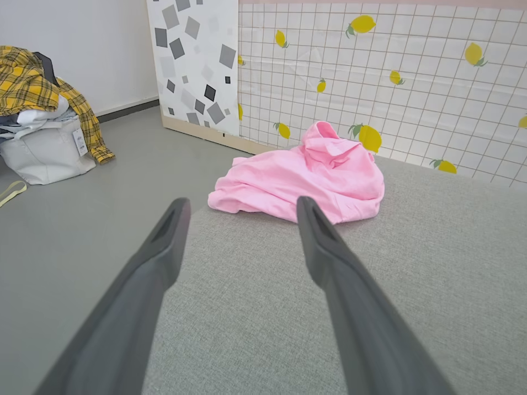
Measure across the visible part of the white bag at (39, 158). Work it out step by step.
Real size ~ 30.7 cm
Opposite edges: (14, 171), (83, 139)
Size in the image = sqrt((83 - 14)**2 + (171 - 139)**2) = 76 px
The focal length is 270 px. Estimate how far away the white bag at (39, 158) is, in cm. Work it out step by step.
Depth = focal length * real size / size in the image = 270 * 30.7 / 76 = 109.1 cm
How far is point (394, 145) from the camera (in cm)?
91.4
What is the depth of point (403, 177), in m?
0.424
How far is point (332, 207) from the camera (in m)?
0.310
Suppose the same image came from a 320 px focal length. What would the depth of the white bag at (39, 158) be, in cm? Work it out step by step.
Depth = focal length * real size / size in the image = 320 * 30.7 / 76 = 129.3 cm
